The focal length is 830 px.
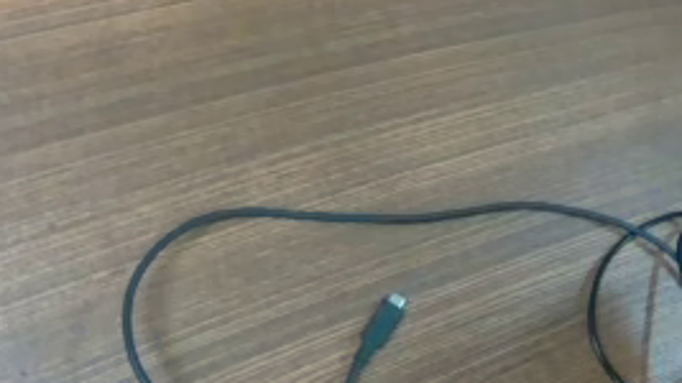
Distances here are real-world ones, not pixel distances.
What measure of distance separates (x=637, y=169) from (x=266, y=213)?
0.725 feet

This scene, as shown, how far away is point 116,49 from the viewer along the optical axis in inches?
17.95

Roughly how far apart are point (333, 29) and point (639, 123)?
19.6 cm

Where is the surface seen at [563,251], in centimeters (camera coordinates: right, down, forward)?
(12.4, 3.3, 45.3)

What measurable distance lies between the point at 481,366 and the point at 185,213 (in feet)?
0.55

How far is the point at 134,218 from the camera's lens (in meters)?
0.42

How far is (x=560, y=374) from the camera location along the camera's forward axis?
1.395ft

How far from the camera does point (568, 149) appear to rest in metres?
0.48

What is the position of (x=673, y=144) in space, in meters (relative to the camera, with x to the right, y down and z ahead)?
(0.205, -0.029, 0.494)

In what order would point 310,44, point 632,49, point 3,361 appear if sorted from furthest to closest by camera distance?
point 632,49
point 310,44
point 3,361

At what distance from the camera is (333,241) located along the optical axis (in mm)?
434

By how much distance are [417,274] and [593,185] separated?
123mm

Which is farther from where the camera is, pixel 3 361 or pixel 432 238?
pixel 432 238

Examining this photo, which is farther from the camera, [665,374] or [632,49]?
[632,49]

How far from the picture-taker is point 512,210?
45.8 cm

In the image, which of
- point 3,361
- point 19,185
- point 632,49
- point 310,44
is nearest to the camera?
point 3,361

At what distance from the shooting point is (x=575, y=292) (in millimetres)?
445

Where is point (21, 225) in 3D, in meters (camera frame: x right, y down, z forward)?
(-0.151, 0.016, 0.411)

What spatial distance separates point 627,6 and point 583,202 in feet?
0.50

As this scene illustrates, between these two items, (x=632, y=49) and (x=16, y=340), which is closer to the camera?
(x=16, y=340)

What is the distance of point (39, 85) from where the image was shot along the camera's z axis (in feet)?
1.45

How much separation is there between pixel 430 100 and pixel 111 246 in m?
0.19

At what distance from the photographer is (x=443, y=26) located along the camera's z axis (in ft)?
1.64
